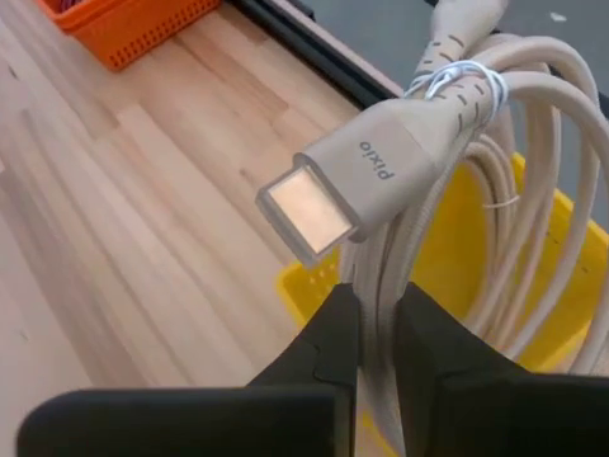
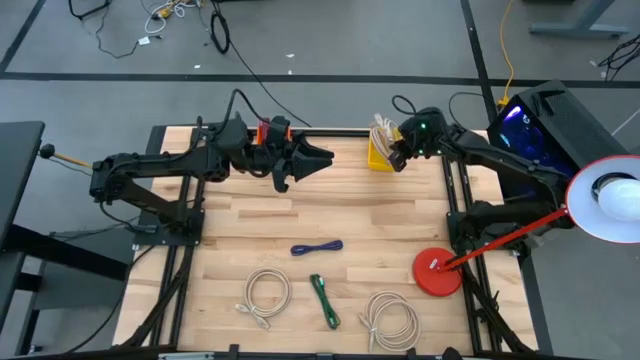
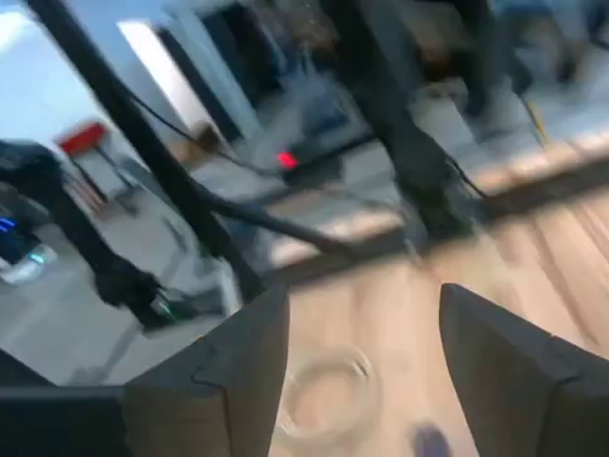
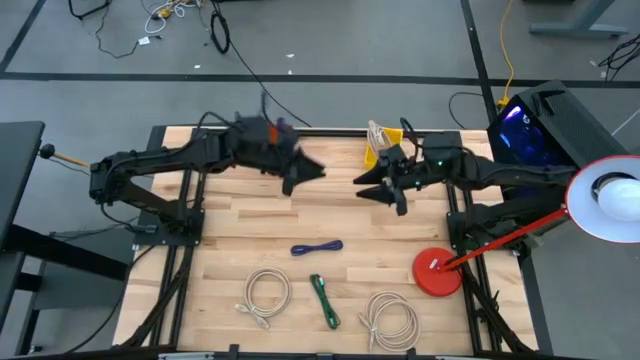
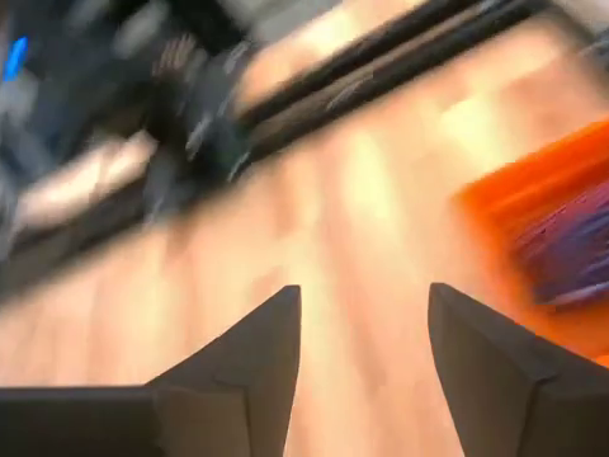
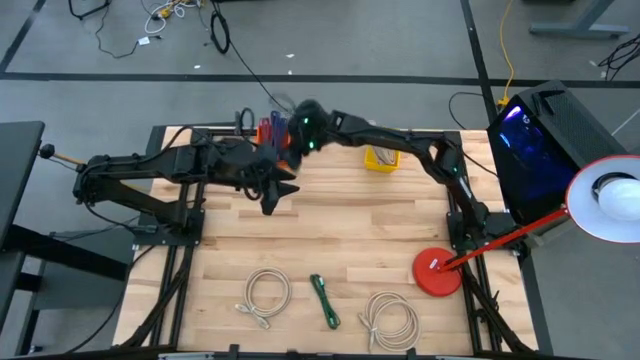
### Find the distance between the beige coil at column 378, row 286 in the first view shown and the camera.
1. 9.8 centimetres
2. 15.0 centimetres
1

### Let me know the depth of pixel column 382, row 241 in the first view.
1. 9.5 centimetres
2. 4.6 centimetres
1

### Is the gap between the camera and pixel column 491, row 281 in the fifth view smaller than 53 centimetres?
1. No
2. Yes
2

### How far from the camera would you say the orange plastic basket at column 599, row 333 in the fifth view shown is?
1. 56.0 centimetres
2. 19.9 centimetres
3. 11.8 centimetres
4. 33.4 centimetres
2

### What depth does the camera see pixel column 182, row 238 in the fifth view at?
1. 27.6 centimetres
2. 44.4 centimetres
2

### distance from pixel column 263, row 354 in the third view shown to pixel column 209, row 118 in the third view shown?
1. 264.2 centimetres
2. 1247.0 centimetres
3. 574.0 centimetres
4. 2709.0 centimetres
3

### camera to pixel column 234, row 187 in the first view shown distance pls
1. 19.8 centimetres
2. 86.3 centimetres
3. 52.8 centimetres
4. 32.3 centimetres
4

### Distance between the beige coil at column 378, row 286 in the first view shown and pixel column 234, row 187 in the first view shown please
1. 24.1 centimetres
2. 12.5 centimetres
1

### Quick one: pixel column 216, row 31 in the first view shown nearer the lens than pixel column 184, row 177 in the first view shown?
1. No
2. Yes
1

